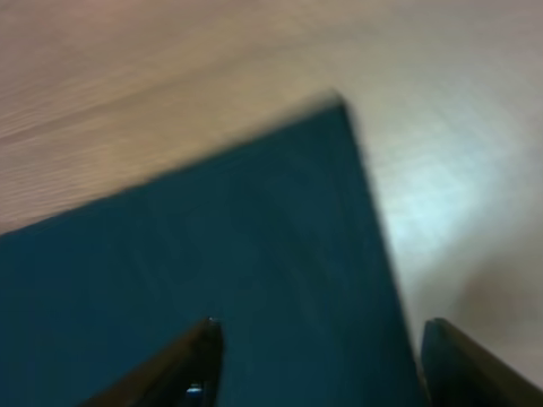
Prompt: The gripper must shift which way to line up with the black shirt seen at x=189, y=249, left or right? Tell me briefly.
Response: Looks like left.

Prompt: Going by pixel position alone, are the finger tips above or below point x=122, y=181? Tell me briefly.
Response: In the frame, the finger tips are below point x=122, y=181.

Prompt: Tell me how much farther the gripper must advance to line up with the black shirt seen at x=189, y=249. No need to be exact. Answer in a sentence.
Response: It's 164mm.

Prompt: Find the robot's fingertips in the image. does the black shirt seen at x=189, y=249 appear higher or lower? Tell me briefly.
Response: The black shirt seen at x=189, y=249 is higher in the image.

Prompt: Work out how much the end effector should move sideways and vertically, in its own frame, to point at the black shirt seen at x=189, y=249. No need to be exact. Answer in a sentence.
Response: Move 100mm left and 76mm down.

